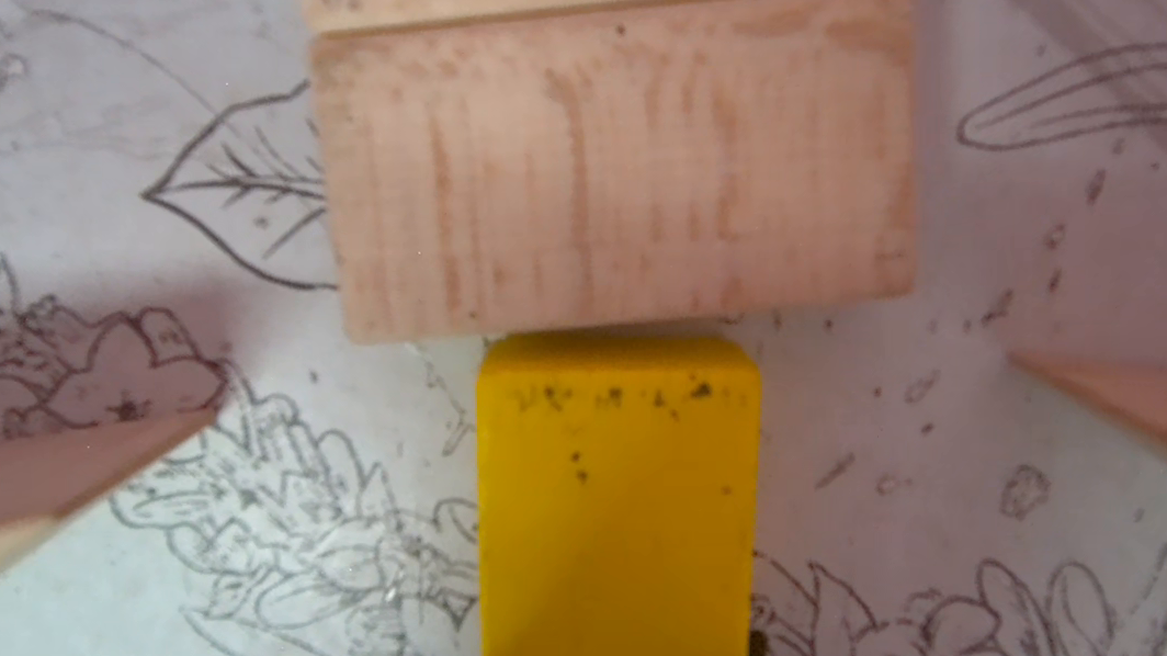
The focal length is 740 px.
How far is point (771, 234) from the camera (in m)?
0.07
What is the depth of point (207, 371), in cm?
9.3
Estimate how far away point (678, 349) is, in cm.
8.3
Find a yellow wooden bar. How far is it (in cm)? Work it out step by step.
Location: (618, 428)
Endpoints: (483, 652), (746, 652)
Size in the image = 746 - 483 = 263 px
Actual size: about 2.9 cm
Distance = focal length * actual size / size in the image = 740 * 2.9 / 263 = 8.2 cm
